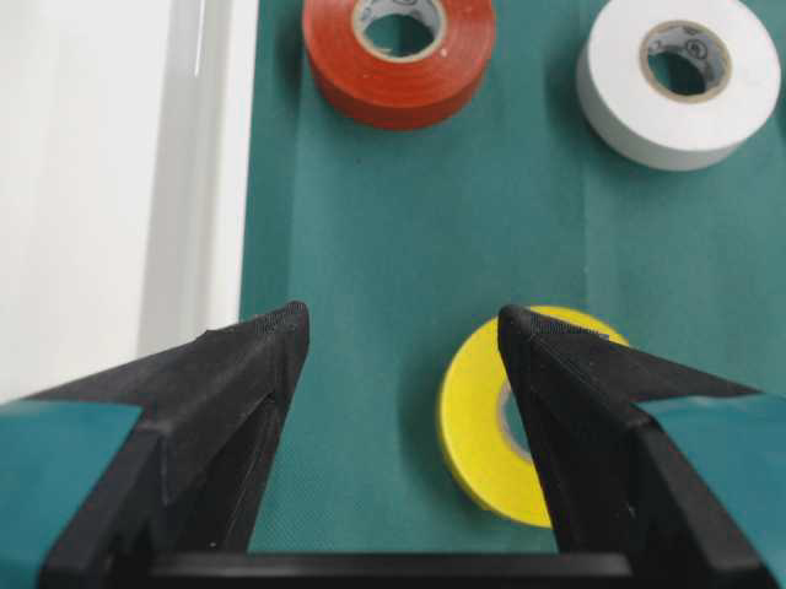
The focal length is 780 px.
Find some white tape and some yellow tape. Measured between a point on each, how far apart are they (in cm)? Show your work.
White tape: pixel (665, 129), depth ≈ 29.1 cm
Yellow tape: pixel (495, 471), depth ≈ 25.5 cm
Gap across the image ≈ 13.8 cm
Depth gap = 29.1 - 25.5 = 3.6 cm
Straight-line distance = √(gap across the image² + depth gap²) = √(13.8² + 3.6²) = 14.3 cm
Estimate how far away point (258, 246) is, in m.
0.292
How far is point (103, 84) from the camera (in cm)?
30.7
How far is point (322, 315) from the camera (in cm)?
28.6
